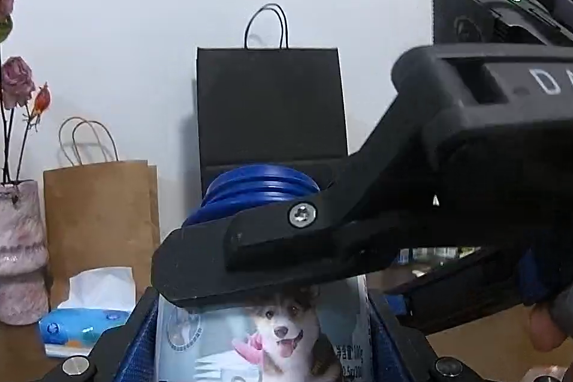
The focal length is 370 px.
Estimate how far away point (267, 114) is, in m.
0.588
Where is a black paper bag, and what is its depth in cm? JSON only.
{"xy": [270, 109], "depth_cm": 58.8}
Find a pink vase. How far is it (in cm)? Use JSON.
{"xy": [11, 247], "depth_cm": 47.5}
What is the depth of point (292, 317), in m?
0.075
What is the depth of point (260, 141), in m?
0.588
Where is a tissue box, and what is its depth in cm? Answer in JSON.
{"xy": [86, 320], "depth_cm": 41.7}
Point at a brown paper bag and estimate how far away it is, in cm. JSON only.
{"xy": [102, 224], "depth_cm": 56.4}
